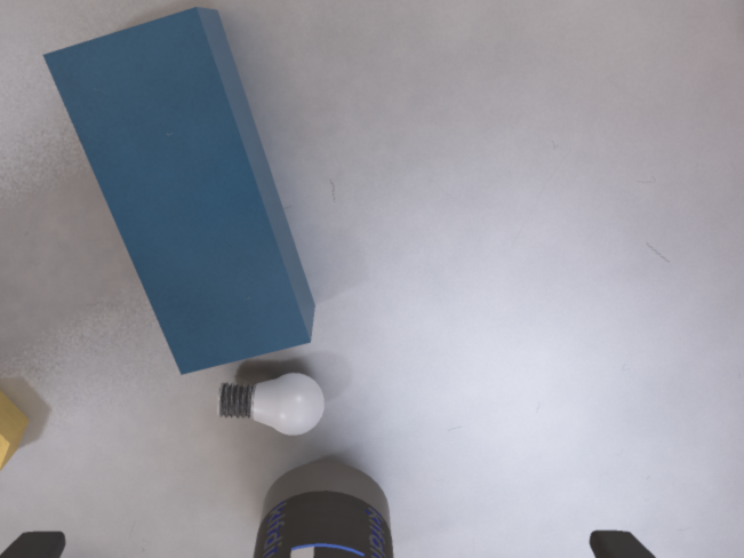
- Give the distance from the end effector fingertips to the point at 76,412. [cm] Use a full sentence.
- The distance from the fingertips to the point at 76,412 is 14.8 cm.
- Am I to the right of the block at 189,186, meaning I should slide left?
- yes
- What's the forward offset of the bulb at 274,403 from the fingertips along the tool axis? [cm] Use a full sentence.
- Projected onto the approach axis, the distance from the fingertips to the bulb at 274,403 comes to 8.8 cm.
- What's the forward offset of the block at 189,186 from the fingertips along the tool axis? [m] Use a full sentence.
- Projected onto the approach axis, the distance from the fingertips to the block at 189,186 comes to 0.077 m.
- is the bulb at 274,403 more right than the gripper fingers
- no
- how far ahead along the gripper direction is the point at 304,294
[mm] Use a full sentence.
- The forward distance from the fingertips along the gripper's axis to the point at 304,294 is 92 mm.
